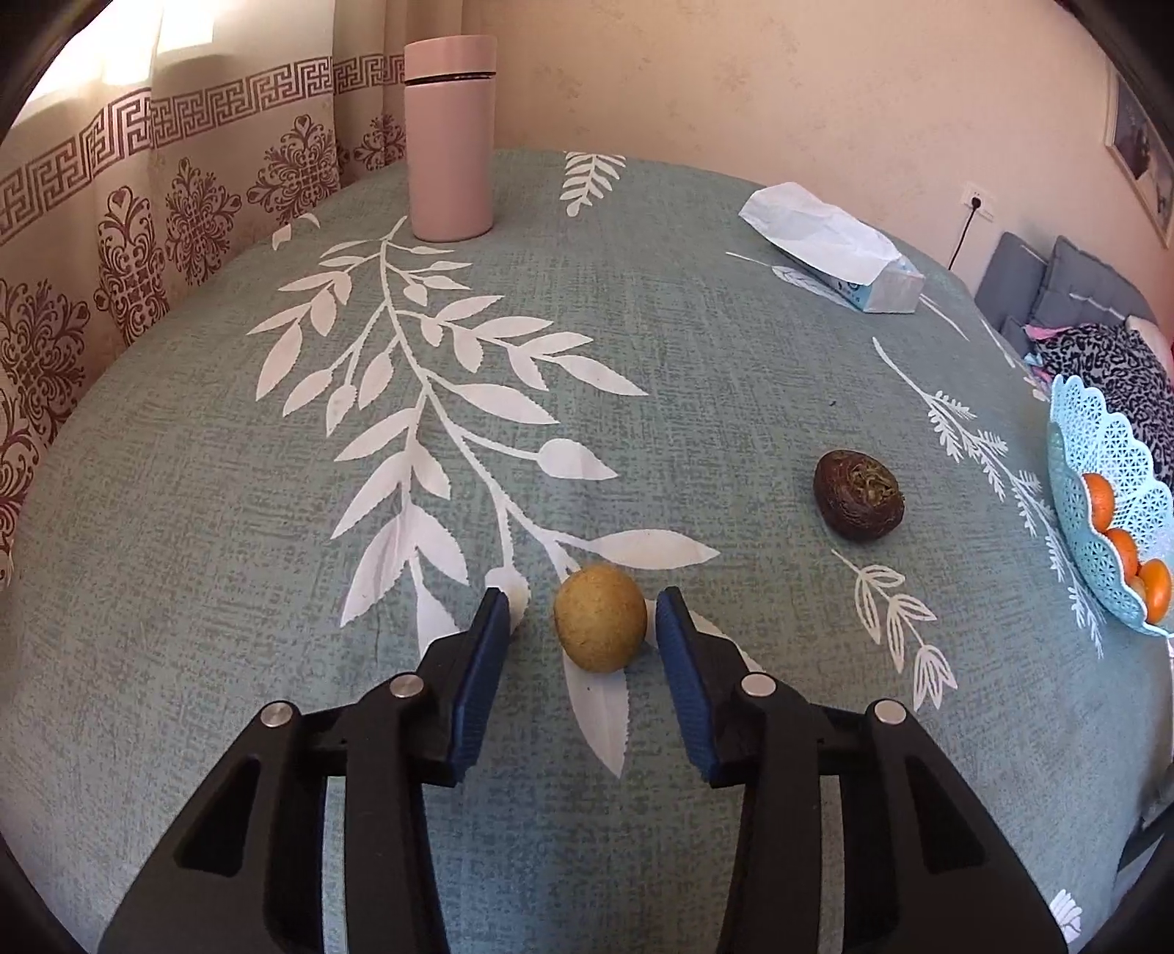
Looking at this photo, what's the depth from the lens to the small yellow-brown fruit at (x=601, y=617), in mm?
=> Around 108 mm
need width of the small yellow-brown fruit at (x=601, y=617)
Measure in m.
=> Around 0.024 m
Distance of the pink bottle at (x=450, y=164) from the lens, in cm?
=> Around 24.6 cm
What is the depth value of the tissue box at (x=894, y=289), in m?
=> Around 0.276 m
